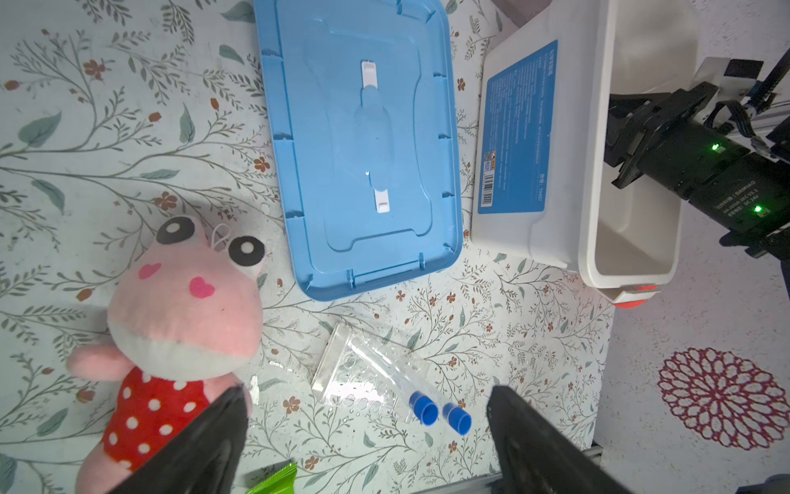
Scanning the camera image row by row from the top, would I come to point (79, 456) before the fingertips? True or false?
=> false
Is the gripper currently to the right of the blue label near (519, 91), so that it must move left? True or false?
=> false
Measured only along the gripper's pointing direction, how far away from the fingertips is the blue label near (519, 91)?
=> about 335 mm
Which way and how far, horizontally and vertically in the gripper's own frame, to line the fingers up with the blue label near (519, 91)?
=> 196 mm right and 94 mm up
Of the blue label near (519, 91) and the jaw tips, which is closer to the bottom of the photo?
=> the jaw tips
